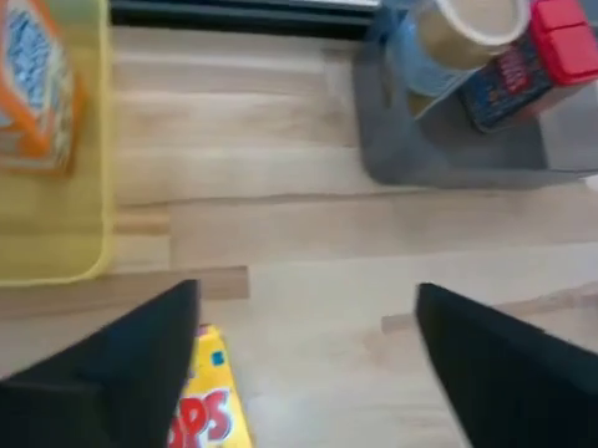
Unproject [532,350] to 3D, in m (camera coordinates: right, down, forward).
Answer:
(0.040, 0.022, 0.071)

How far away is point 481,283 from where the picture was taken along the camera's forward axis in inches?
12.98

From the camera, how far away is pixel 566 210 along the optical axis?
0.37m

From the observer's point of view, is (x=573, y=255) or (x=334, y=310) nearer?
(x=334, y=310)

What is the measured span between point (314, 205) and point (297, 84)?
0.10m

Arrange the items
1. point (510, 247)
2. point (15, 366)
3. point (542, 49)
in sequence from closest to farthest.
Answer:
point (15, 366) → point (542, 49) → point (510, 247)

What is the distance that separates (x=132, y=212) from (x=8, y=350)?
112 mm

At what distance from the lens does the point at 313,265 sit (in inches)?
11.60

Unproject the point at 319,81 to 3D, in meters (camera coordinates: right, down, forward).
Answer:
(0.016, -0.115, 0.328)

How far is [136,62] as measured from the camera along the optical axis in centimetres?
29.0

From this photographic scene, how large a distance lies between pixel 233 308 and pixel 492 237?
220 mm

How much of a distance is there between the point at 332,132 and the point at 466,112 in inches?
5.05

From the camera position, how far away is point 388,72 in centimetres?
27.6

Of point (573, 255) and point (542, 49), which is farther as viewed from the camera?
point (573, 255)

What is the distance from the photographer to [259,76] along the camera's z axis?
1.033 ft

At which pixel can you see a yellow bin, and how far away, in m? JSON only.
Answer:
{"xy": [82, 237], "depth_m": 0.256}

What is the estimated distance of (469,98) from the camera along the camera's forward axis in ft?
1.16

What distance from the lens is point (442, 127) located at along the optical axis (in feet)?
1.14
